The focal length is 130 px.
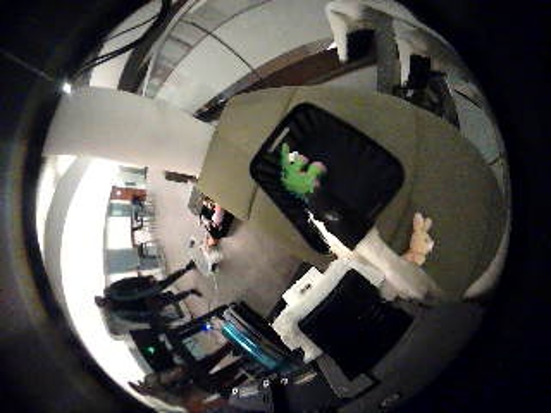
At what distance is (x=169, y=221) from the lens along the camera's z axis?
2.678 meters

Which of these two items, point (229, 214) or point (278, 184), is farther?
point (229, 214)

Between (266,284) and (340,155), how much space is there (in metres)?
1.220

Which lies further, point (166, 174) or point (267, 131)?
point (166, 174)

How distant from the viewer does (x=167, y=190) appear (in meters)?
2.854

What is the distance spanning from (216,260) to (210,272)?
162 millimetres

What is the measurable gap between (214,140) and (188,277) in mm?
2618

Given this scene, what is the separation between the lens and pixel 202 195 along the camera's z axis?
1.390m

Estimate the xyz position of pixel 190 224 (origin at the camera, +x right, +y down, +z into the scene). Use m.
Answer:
(-1.448, 0.357, 1.984)

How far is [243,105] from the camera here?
0.684 metres

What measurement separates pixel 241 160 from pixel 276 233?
0.411 metres

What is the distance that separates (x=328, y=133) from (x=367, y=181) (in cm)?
21.8

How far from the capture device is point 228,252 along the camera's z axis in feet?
4.513

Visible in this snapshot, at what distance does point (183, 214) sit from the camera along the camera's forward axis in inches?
85.45

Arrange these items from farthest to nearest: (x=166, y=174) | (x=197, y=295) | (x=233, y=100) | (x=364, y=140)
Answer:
(x=197, y=295)
(x=166, y=174)
(x=233, y=100)
(x=364, y=140)

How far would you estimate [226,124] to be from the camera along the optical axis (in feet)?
2.475

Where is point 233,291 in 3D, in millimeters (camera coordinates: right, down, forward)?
(-495, 1064, 1343)

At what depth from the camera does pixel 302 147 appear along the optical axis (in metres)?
0.475

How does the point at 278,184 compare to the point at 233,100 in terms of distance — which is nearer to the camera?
the point at 278,184

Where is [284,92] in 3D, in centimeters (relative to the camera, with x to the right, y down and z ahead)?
(5.5, -57.9, 53.5)

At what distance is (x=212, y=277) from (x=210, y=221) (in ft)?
2.903

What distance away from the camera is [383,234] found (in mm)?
330

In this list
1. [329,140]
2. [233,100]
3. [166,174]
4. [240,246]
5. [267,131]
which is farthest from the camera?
[166,174]
